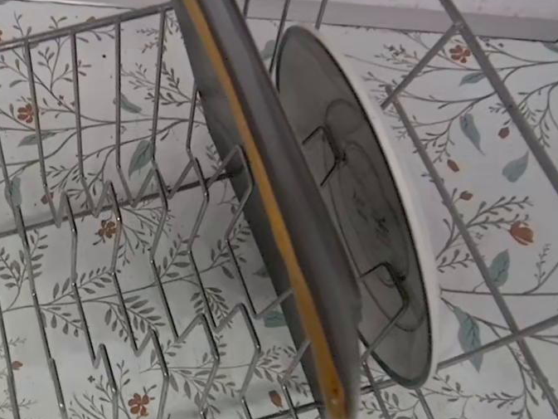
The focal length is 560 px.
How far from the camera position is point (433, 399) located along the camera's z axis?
387 millimetres

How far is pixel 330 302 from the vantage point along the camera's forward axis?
0.501ft

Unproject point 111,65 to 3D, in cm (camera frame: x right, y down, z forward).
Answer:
(-12.9, -10.4, 43.2)

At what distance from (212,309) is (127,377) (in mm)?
71

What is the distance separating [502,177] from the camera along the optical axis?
0.484 m

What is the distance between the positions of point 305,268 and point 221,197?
0.857ft

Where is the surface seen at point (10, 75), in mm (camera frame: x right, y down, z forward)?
(-201, -98, 402)

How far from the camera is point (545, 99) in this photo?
0.530 meters

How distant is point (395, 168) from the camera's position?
0.237 m

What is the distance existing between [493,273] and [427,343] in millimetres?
201

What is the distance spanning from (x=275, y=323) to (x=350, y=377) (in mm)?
230

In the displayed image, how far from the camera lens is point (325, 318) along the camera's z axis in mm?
148

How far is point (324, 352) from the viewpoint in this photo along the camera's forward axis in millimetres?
145

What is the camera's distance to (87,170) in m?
0.386

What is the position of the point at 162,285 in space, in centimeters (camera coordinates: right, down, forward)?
(-7.6, 4.6, 36.4)

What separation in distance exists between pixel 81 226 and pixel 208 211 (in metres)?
0.090

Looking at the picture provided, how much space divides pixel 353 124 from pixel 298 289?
16.7 cm

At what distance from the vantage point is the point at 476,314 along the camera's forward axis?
42.5 cm
